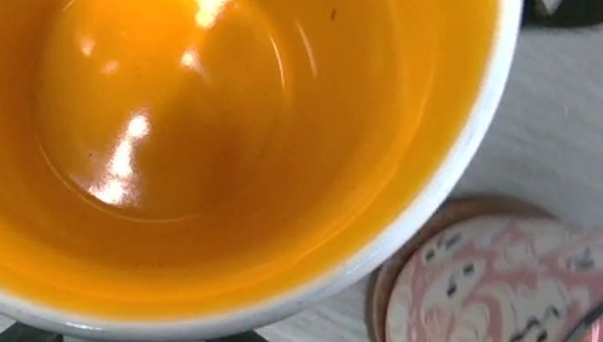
[INFO] depth at the surface at <14, 128>: 132 millimeters
[INFO] the surface at <283, 72> distance from viewpoint: 151 millimeters
[INFO] the surface at <552, 341> observed depth: 167 millimeters
[INFO] shallower of the surface at <449, 210> and the surface at <153, 105>: the surface at <153, 105>
[INFO] viewer distance to the surface at <55, 125>: 147 millimeters
[INFO] the surface at <466, 99> z distance from camera: 82 millimeters
